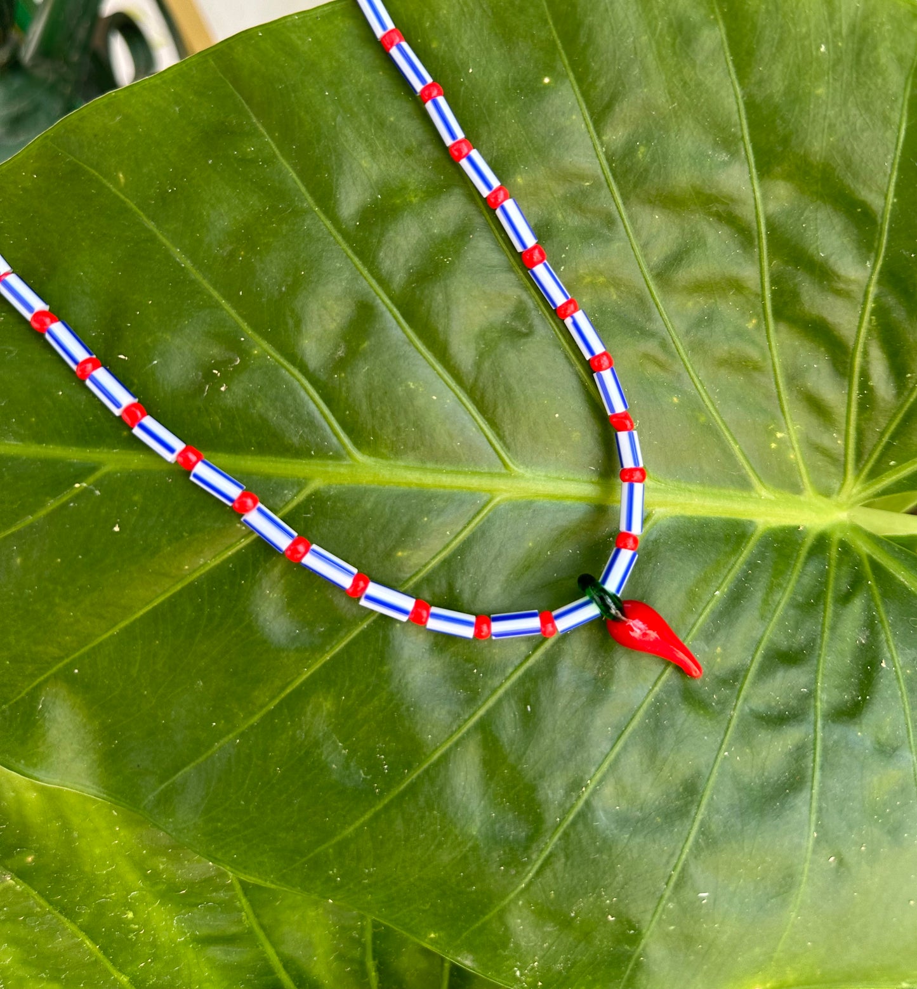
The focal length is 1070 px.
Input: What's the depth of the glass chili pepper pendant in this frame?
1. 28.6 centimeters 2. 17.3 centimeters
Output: 2.
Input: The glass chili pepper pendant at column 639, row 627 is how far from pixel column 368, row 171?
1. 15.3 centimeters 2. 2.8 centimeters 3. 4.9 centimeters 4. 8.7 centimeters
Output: 4.
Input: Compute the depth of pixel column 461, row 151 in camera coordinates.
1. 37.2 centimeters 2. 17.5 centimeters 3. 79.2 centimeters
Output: 2.
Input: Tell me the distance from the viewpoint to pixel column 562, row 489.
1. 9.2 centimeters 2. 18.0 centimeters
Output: 2.
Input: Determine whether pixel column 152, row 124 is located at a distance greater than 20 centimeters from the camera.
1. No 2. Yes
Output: 1.
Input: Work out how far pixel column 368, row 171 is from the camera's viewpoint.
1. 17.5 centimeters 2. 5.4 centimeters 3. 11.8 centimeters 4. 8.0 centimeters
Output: 1.
